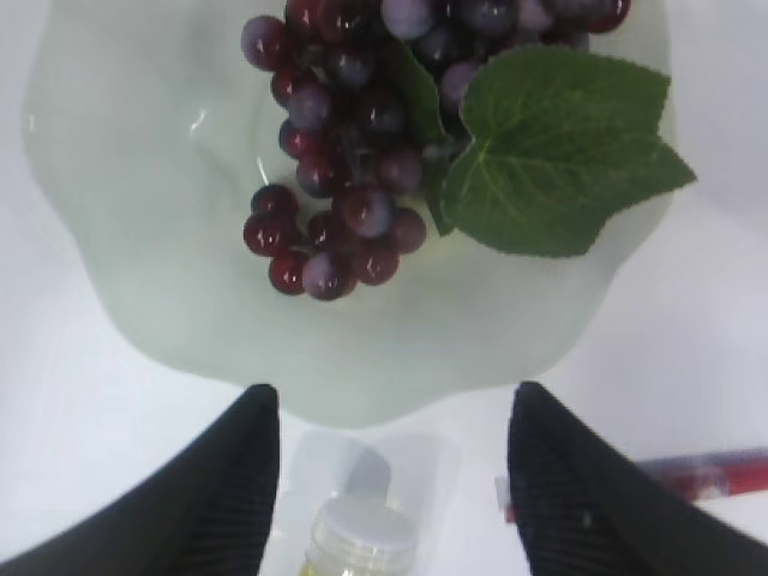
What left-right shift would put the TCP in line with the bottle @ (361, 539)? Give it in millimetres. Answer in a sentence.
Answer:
The arm's lateral step to align the jaws with the bottle @ (361, 539) is 11 mm left.
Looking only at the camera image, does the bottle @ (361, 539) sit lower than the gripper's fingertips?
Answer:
Yes.
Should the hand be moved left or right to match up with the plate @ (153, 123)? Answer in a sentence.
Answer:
In this image, the plate @ (153, 123) sits on the gripper's left.
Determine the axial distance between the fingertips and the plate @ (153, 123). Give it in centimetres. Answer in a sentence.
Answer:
Projected onto the approach axis, the distance from the fingertips to the plate @ (153, 123) comes to 13.4 cm.
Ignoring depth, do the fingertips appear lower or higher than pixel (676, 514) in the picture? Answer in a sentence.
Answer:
The fingertips are higher in the picture.
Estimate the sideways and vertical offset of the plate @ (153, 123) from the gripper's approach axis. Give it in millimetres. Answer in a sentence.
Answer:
Aligning the claw with the plate @ (153, 123) in the tool frame takes 93 mm left and 43 mm up.
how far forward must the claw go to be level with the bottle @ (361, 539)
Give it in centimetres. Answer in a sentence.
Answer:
The gripper's remaining advance to be level with the bottle @ (361, 539) is 6.5 cm.
